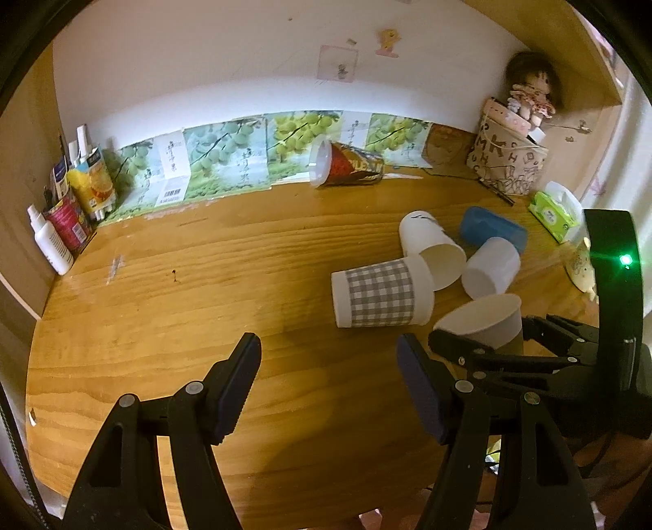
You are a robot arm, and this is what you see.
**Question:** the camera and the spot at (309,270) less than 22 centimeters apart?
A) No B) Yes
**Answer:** A

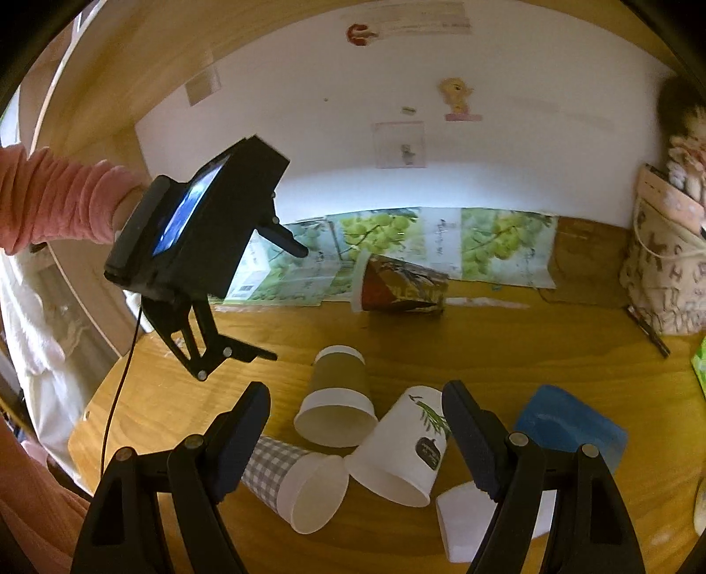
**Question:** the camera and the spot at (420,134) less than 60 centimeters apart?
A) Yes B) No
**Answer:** A

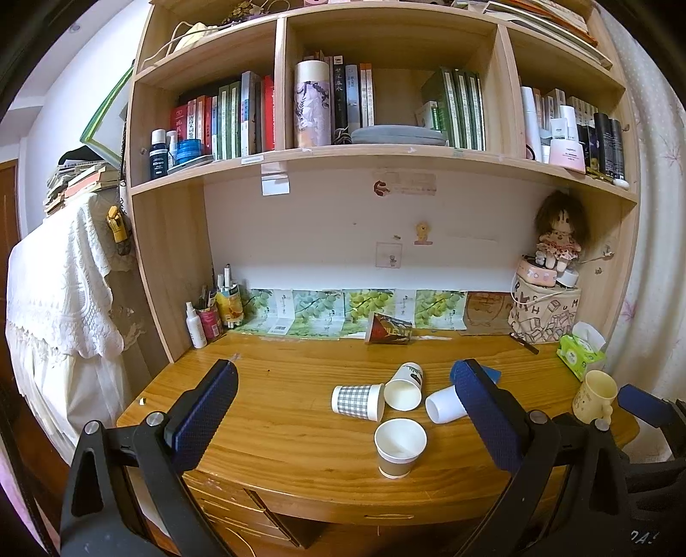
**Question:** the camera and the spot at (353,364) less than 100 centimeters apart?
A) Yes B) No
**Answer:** A

